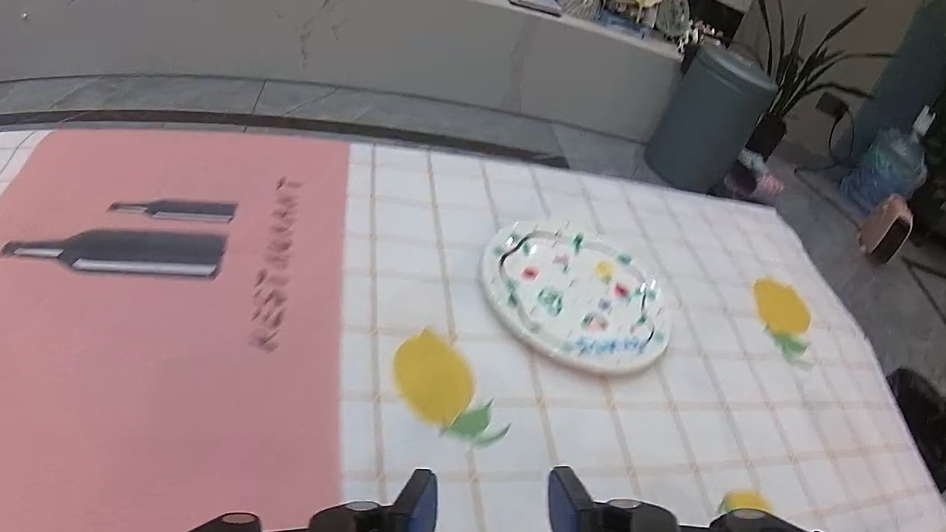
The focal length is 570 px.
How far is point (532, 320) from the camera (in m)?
0.37
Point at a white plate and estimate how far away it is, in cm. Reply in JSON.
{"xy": [571, 294], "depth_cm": 40.0}
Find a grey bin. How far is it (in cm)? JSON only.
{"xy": [723, 95], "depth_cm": 125.7}
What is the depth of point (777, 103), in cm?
157.3
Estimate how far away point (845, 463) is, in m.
0.39
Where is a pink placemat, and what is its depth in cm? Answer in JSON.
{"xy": [78, 417], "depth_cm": 23.7}
